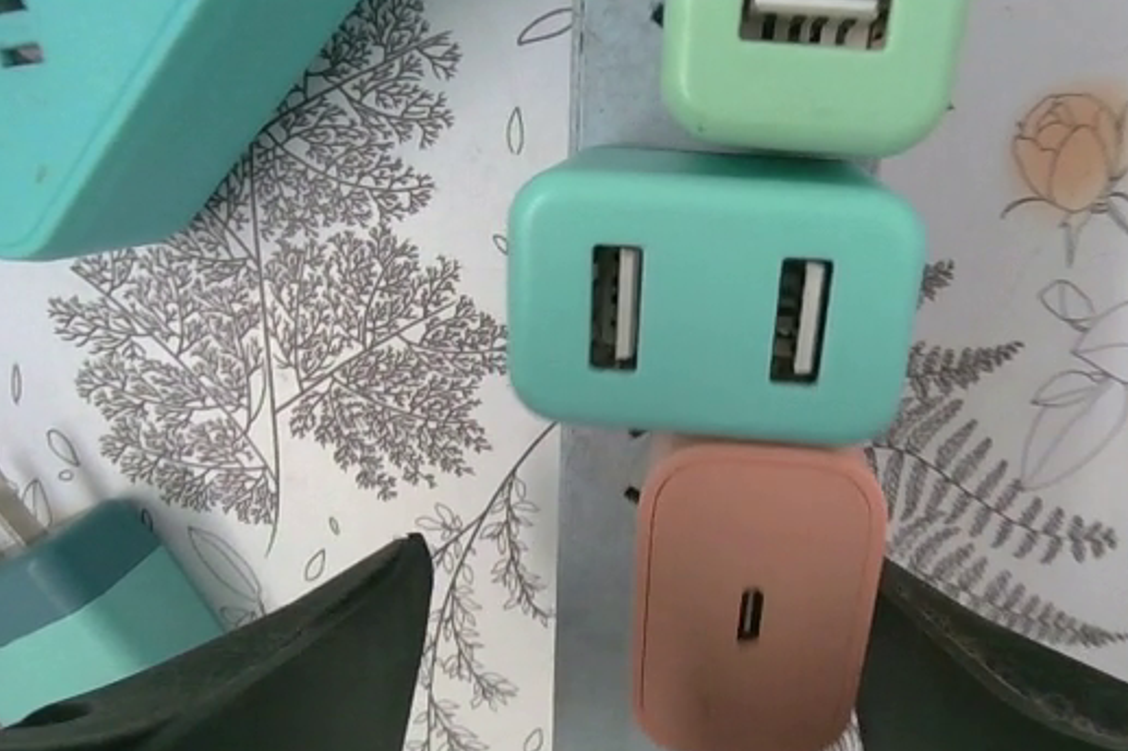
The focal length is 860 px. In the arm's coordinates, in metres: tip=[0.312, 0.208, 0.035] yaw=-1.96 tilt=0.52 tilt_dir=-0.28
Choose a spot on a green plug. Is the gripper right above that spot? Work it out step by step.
Green plug: pixel (812, 31)
Going straight down, the gripper lands at: (631, 563)
Gap right in the picture ≈ 0.020 m
Gap up in the picture ≈ 0.078 m
Picture right, in the arm's axes = (cos(yaw), sin(yaw)) = (cos(-1.96), sin(-1.96)) = (-0.379, -0.925)
Picture up, in the arm's axes = (-sin(yaw), cos(yaw)) = (0.925, -0.379)
Move = gap right · picture right + gap up · picture up = 0.020 · (-0.379, -0.925) + 0.078 · (0.925, -0.379) = (0.065, -0.048) m
Target = tip + move = (0.312, 0.208) + (0.065, -0.048) = (0.377, 0.160) m
Distance to move = √(0.065² + (-0.048)²) = 0.081 m
Lined up (within 0.02 m)? 0.081 ≥ 0.02, so no
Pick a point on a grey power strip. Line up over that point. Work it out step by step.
Grey power strip: pixel (594, 699)
Going straight down, the gripper lands at: (631, 563)
Gap right in the picture ≈ -0.006 m
Gap up in the picture ≈ -0.026 m
Picture right, in the arm's axes = (cos(yaw), sin(yaw)) = (cos(-1.96), sin(-1.96)) = (-0.379, -0.925)
Picture up, in the arm's axes = (-sin(yaw), cos(yaw)) = (0.925, -0.379)
Move = gap right · picture right + gap up · picture up = -0.006 · (-0.379, -0.925) + (-0.026) · (0.925, -0.379) = (-0.022, 0.015) m
Target = tip + move = (0.312, 0.208) + (-0.022, 0.015) = (0.290, 0.223) m
Distance to move = √((-0.022)² + 0.015²) = 0.027 m
Already lined up (within 0.02 m)? 0.027 ≥ 0.02, so no
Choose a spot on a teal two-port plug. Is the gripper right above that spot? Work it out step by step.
Teal two-port plug: pixel (714, 306)
Going straight down, the gripper lands at: (631, 563)
Gap right in the picture ≈ 0.011 m
Gap up in the picture ≈ 0.054 m
Picture right, in the arm's axes = (cos(yaw), sin(yaw)) = (cos(-1.96), sin(-1.96)) = (-0.379, -0.925)
Picture up, in the arm's axes = (-sin(yaw), cos(yaw)) = (0.925, -0.379)
Move = gap right · picture right + gap up · picture up = 0.011 · (-0.379, -0.925) + 0.054 · (0.925, -0.379) = (0.046, -0.031) m
Target = tip + move = (0.312, 0.208) + (0.046, -0.031) = (0.358, 0.177) m
Distance to move = √(0.046² + (-0.031)²) = 0.055 m
Lined up (within 0.02 m)? 0.055 ≥ 0.02, so no
